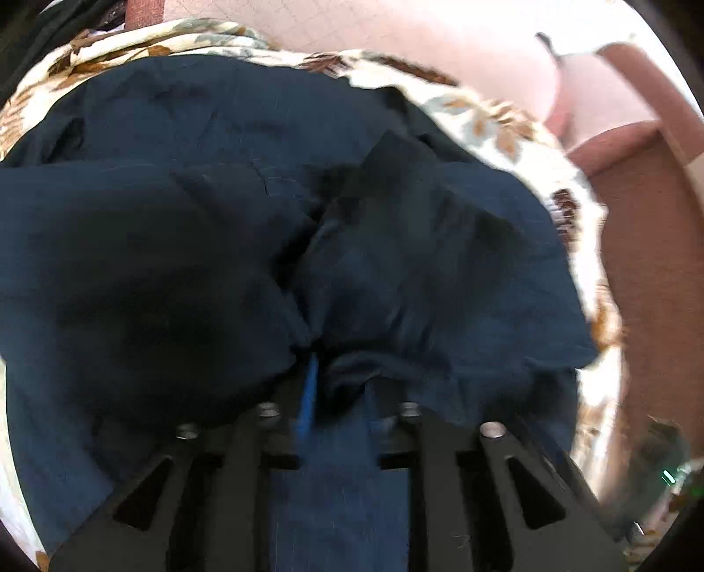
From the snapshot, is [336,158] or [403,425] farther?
[336,158]

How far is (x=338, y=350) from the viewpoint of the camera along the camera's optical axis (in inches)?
4.86

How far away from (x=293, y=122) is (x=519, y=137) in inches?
13.66

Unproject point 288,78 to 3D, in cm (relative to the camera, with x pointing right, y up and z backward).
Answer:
(-4.2, 16.9, -16.5)

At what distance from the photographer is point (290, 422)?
0.237 feet

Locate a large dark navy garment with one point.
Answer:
(396, 263)

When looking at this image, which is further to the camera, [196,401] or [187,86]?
[187,86]

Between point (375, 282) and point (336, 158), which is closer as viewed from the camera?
point (375, 282)

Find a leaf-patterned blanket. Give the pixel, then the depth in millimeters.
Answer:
(484, 118), 277 millimeters

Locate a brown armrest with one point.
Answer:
(637, 219)

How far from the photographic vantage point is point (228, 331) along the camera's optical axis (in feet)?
0.348

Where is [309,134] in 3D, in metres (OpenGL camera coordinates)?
(-0.021, 0.104, -0.160)

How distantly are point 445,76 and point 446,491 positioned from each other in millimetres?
426

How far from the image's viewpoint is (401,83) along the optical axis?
0.853 feet

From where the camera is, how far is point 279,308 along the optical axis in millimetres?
118

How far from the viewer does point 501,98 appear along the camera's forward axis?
0.281 metres

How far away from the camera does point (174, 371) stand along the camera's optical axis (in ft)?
0.318

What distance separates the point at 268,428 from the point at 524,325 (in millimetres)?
174

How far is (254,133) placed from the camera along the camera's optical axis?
15.0 centimetres

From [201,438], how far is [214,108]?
19.3 cm
